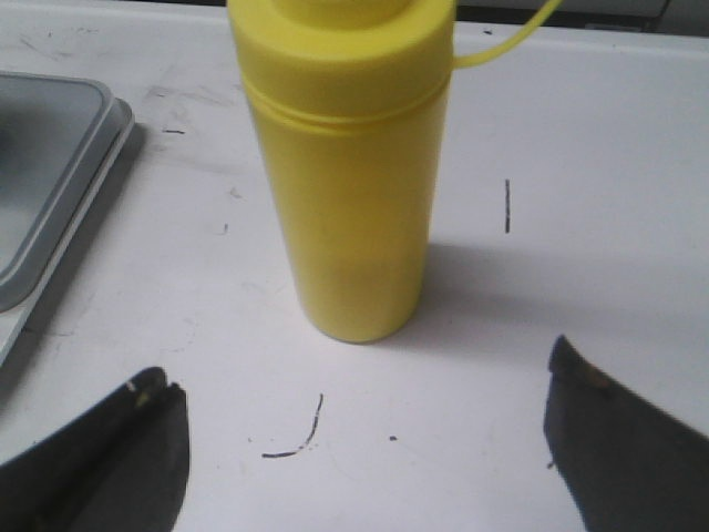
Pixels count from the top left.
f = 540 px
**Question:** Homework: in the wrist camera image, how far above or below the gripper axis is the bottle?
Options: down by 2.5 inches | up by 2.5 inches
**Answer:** up by 2.5 inches

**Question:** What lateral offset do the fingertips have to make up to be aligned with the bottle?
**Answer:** Left by 0.2 inches.

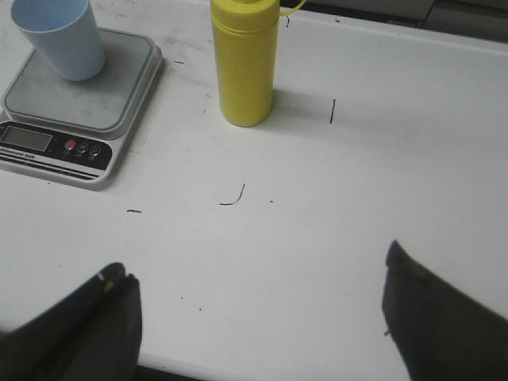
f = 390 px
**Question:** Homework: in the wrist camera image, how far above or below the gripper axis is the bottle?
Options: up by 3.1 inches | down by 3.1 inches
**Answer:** up by 3.1 inches

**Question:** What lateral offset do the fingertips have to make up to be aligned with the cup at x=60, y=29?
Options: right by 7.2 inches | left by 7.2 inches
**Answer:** left by 7.2 inches

